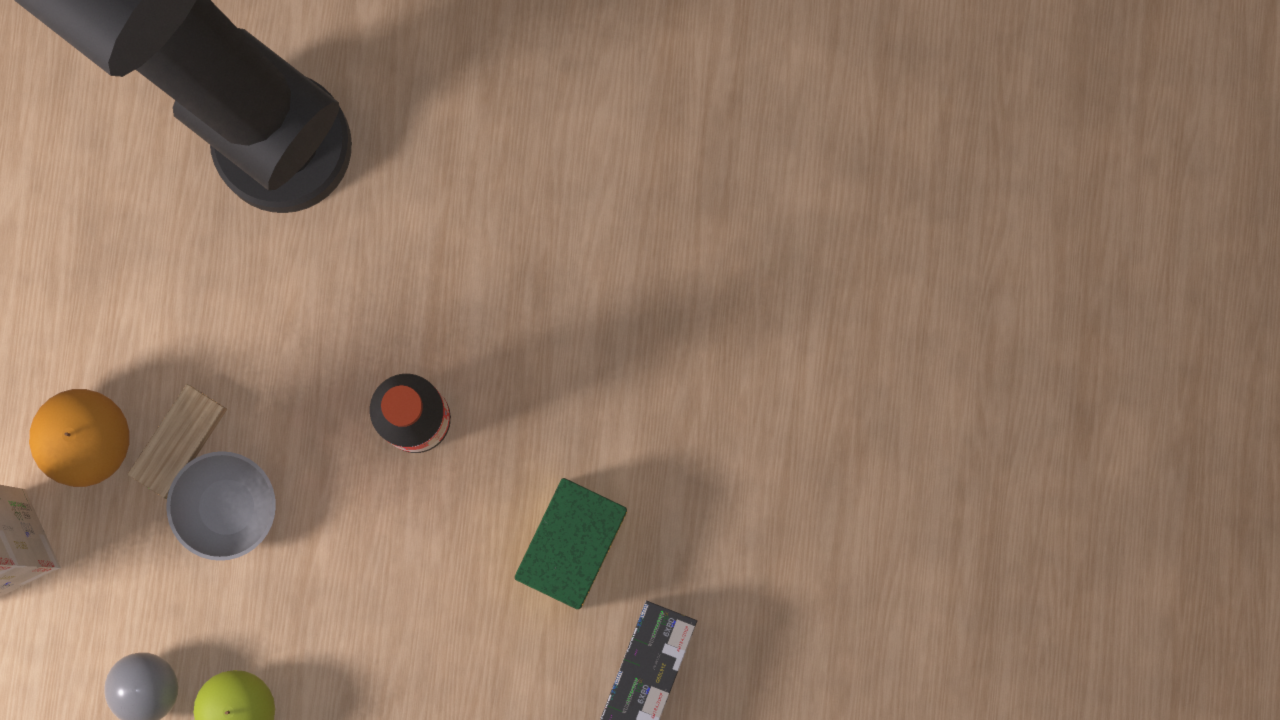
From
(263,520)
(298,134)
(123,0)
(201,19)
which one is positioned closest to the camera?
(123,0)

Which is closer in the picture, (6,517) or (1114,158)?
(6,517)

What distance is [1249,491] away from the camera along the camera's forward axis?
6.267ft

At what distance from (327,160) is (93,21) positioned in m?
0.63

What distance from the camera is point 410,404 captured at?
1.78 metres

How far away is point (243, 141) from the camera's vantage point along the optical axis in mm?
1728

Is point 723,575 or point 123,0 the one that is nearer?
point 123,0

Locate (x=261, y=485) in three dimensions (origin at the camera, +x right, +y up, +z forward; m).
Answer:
(-0.301, -0.100, 1.889)

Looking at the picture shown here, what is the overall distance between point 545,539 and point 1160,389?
51.0cm

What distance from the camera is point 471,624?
189.5cm

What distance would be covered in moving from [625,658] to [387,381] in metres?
0.28

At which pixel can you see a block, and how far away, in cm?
(177,440), 188.8 cm

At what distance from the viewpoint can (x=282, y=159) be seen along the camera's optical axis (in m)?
1.75

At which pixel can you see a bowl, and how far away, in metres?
[221,505], 1.898 metres

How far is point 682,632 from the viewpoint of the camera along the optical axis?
1.86m

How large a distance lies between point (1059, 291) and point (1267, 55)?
261 mm

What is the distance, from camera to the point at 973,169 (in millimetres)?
1934

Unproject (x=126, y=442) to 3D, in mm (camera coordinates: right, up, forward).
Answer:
(-403, -65, 1866)

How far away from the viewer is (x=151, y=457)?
1.89 m
